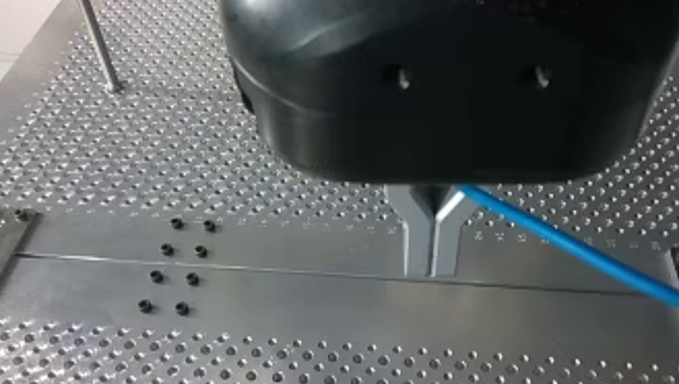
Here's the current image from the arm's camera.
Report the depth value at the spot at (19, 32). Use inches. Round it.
about 74 inches
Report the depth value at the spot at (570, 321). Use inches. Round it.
about 20 inches
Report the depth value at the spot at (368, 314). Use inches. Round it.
about 20 inches
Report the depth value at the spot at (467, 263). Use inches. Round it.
about 21 inches
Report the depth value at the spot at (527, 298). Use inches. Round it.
about 20 inches
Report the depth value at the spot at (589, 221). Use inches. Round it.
about 23 inches
